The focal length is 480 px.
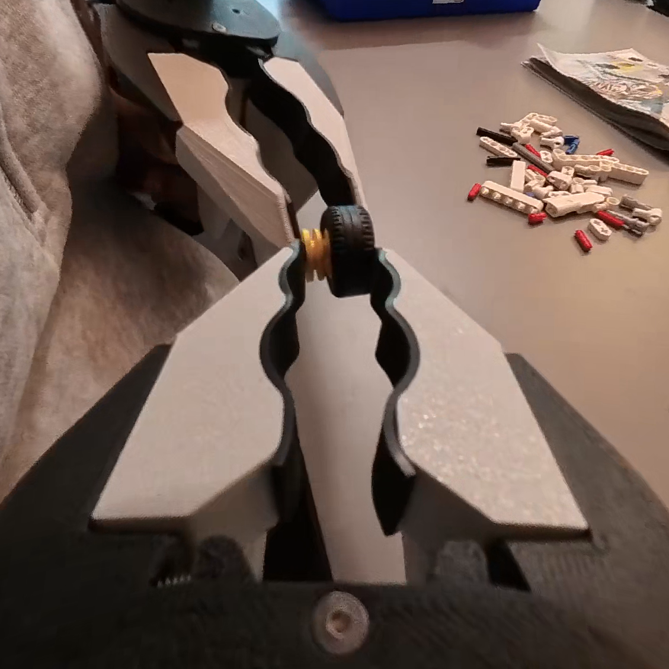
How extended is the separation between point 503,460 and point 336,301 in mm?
166

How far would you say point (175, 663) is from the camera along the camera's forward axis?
50mm

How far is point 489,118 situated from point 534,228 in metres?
0.14

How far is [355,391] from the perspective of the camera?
20.3 centimetres

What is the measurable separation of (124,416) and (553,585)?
0.07 m

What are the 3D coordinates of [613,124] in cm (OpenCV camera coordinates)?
(22.7, -17.2, 36.8)

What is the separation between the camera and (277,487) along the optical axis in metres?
0.07

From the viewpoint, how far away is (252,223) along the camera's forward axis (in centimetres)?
16.0

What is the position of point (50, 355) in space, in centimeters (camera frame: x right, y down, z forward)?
(-8.8, 0.5, 15.2)

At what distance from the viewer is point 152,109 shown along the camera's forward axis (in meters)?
0.16

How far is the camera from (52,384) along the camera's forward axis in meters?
0.15

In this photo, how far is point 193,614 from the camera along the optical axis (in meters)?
0.05

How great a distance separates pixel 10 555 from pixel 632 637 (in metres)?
0.07

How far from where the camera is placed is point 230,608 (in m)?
0.05

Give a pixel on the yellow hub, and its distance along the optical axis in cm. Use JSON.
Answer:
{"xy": [314, 256], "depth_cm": 14.9}
